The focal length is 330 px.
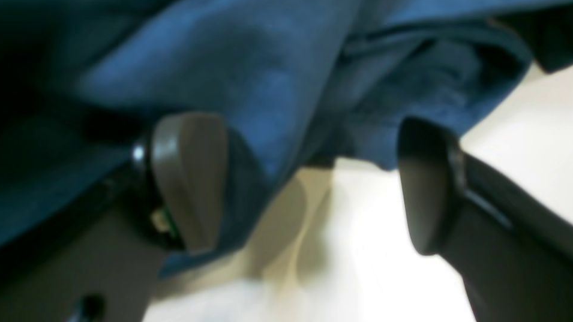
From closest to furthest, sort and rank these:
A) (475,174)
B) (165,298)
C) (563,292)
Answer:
1. (563,292)
2. (475,174)
3. (165,298)

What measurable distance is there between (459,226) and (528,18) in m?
0.140

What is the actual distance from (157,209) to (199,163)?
15 millimetres

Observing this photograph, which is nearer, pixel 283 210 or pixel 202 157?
pixel 202 157

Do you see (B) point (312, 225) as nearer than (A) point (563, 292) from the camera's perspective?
No

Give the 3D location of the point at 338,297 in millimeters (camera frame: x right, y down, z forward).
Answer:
(23, 59, 140)

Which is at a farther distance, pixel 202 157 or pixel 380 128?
pixel 380 128

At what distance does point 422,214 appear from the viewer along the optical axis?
0.087 meters

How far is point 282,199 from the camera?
0.476 ft

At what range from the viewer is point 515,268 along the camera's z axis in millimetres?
61

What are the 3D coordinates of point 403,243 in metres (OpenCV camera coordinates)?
(0.053, 0.037, 0.144)

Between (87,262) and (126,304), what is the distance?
0.017 metres

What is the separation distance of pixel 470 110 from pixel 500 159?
0.094ft

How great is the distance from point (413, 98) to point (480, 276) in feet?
0.327

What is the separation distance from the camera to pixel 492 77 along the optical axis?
14.9 cm

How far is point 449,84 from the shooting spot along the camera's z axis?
0.152 metres

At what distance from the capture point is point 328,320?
13.8 centimetres

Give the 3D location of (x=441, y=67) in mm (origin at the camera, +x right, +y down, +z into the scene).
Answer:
(74, -44, 151)

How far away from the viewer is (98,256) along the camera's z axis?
68mm

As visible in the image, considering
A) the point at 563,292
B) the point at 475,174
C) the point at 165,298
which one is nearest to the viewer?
the point at 563,292

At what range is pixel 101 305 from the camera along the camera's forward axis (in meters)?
0.070

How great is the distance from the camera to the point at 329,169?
0.486 ft
